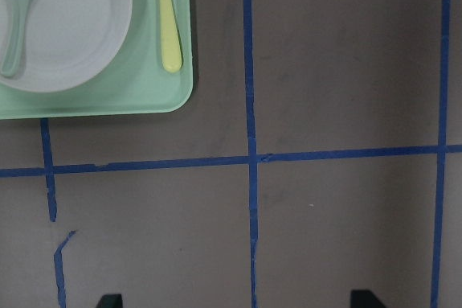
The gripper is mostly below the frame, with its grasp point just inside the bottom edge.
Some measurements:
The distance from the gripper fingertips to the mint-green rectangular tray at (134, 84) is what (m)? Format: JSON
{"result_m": 0.325}
